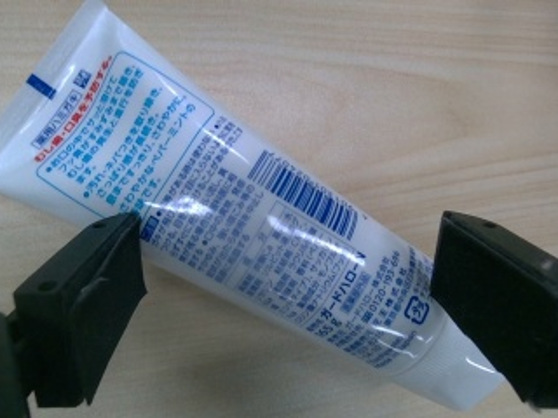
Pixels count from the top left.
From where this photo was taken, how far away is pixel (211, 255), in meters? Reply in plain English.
I'd estimate 0.097 metres.
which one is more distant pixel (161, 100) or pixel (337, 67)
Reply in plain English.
Pixel (337, 67), by depth.
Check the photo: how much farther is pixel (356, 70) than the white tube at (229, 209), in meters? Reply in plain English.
Around 0.042 metres deeper.
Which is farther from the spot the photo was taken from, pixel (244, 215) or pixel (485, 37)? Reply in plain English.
That's pixel (485, 37).
